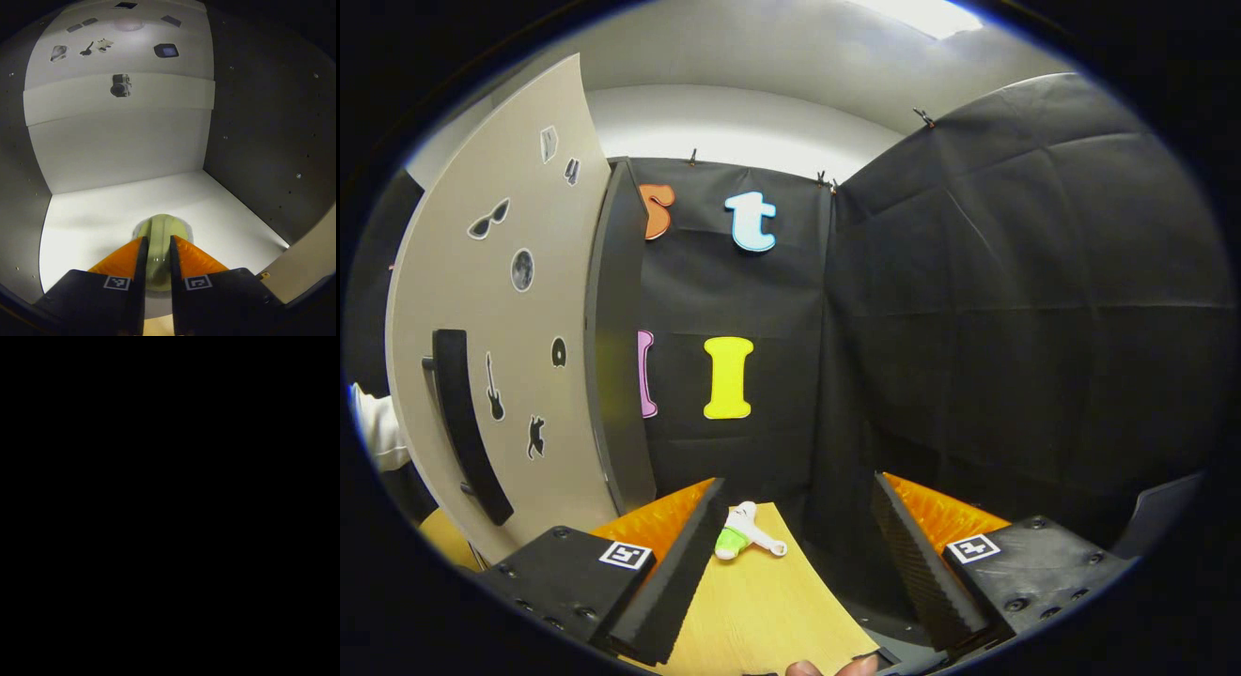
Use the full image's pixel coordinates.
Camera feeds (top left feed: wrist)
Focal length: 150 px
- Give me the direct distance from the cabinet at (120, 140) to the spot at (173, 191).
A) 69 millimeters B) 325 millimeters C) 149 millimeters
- C) 149 millimeters
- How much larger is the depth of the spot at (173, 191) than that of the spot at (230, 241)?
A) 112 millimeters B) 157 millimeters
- A) 112 millimeters
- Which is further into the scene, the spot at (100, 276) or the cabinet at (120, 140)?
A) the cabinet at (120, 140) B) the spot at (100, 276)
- A) the cabinet at (120, 140)
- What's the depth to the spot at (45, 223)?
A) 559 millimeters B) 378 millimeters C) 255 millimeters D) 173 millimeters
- D) 173 millimeters
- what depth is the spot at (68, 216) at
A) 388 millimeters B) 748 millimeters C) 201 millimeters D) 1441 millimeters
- C) 201 millimeters
